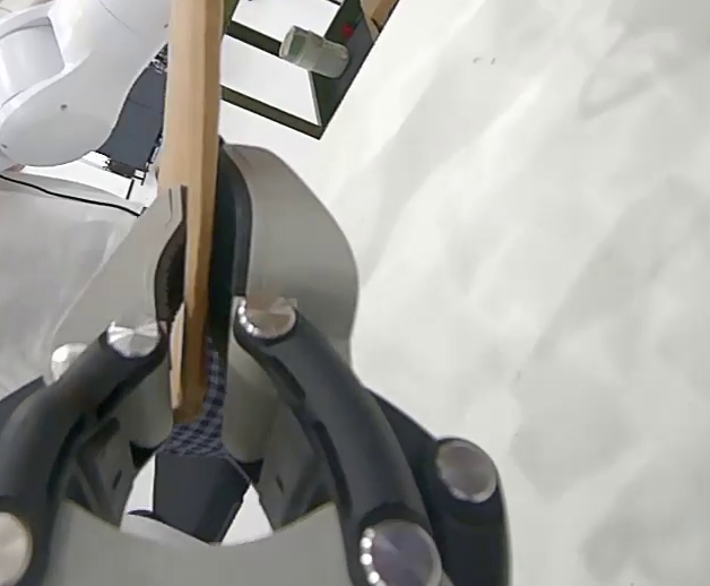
Range to the spot at (x=81, y=227)? Tell me briefly.
The camera is 70.0 cm from the spot at (x=81, y=227).
Which object lies further away from the lens, the spot at (x=0, y=221) or the spot at (x=102, y=339)? Tell me briefly.
The spot at (x=0, y=221) lies farther out.
Depth of the spot at (x=341, y=165) from the viewer? Tell me briefly.
Roughly 58.7 cm.
